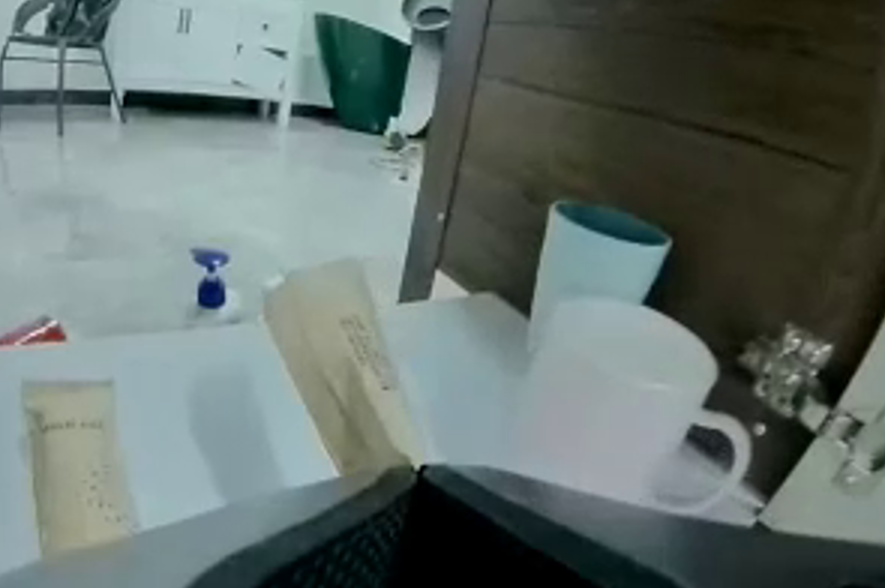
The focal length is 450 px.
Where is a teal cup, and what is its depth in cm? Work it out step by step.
Location: (598, 262)
Edge pixels: (539, 267), (651, 288)
Size in pixels = sqrt((651 - 539)^2 + (288 - 267)^2) = 114 px
Actual size: about 7.2 cm
Distance from the camera = focal length * actual size / size in pixels = 450 * 7.2 / 114 = 28.4 cm
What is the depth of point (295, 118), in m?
2.85
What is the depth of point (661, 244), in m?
0.26
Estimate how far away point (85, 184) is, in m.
1.16
